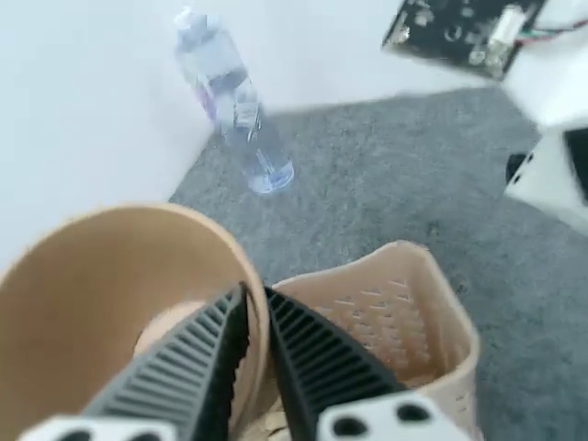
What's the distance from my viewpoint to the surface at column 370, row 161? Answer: About 49.8 cm.
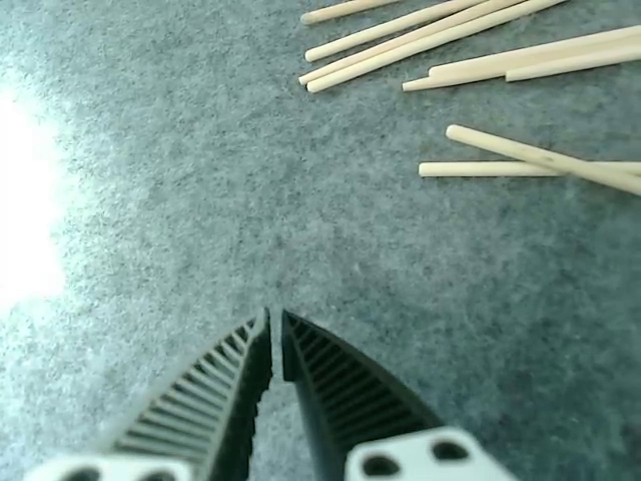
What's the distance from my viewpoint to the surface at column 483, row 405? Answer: About 14.5 cm.
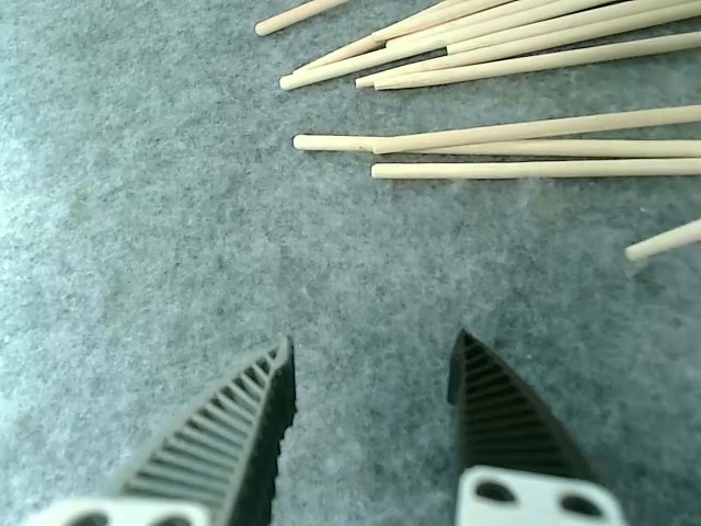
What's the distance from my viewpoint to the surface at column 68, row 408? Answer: About 17.8 cm.
